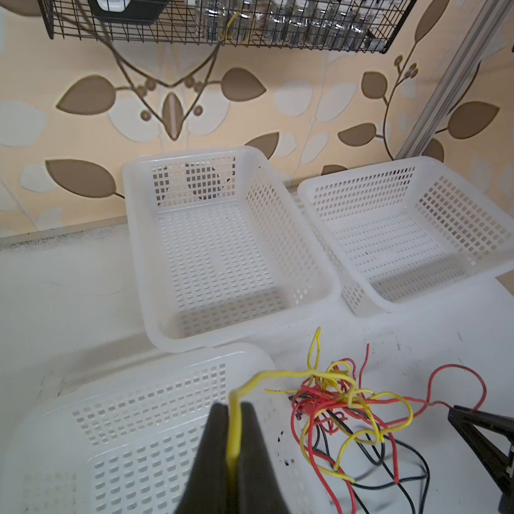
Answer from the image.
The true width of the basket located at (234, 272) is 26 cm.
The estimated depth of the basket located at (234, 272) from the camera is 51 cm.
